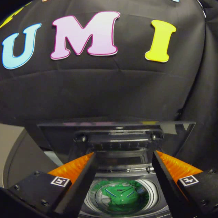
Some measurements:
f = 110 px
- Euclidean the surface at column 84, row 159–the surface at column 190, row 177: 12.0 cm
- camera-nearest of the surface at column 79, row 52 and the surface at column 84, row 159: The surface at column 84, row 159
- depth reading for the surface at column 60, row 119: 77.0 cm
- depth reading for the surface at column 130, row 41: 49.0 cm
